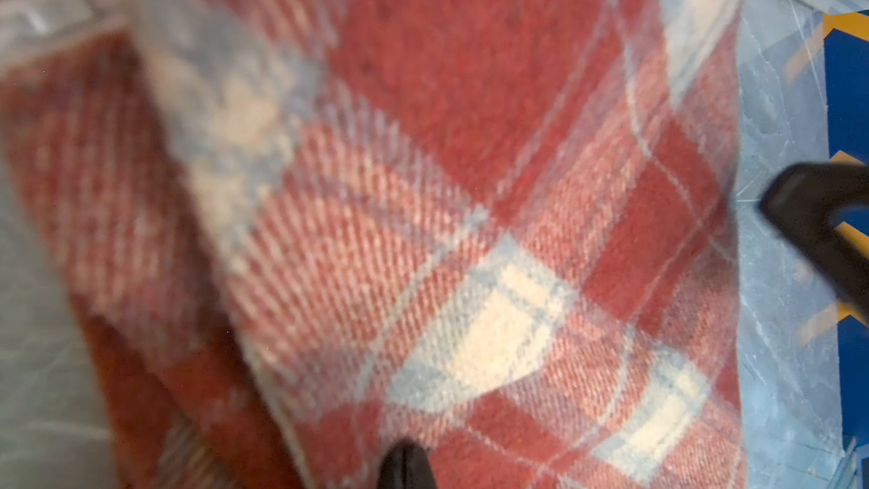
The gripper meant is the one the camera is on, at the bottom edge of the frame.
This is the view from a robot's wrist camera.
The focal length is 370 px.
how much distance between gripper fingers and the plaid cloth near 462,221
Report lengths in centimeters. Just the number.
6.1
